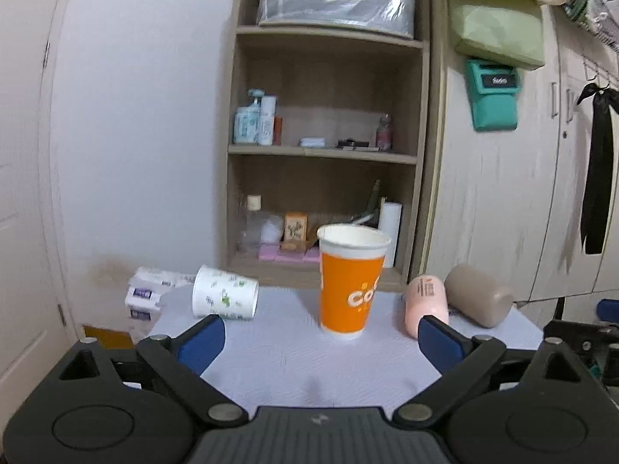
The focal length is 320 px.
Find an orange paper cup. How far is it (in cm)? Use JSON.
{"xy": [353, 252], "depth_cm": 37.2}
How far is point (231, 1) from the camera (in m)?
0.902
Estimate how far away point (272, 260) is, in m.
0.917
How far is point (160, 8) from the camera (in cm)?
87.4
